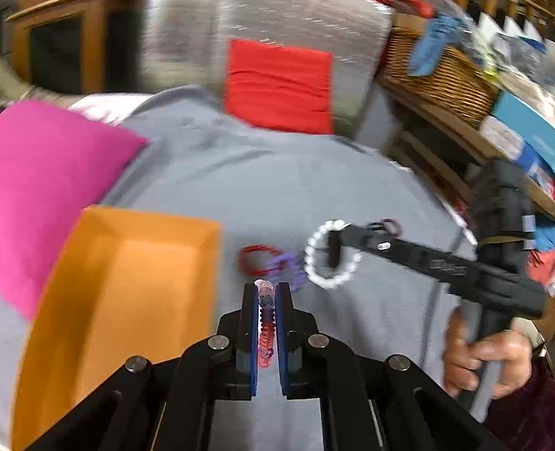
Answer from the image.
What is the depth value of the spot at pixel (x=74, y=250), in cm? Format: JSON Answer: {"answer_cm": 26.9}
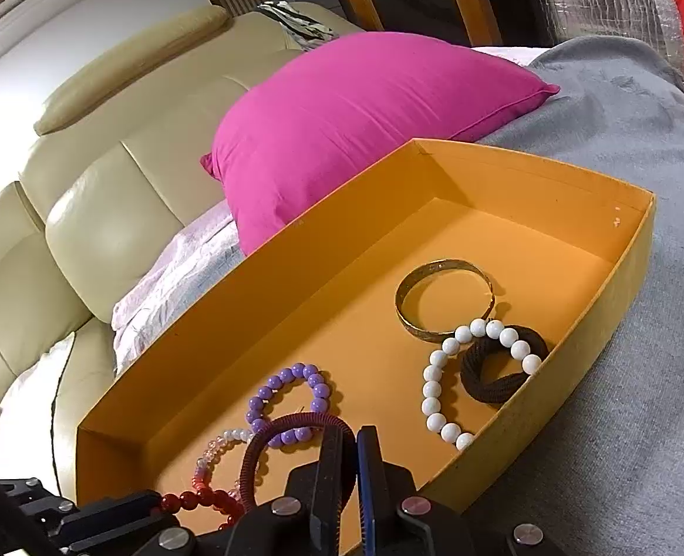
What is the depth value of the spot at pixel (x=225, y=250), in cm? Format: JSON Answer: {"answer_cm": 42.7}
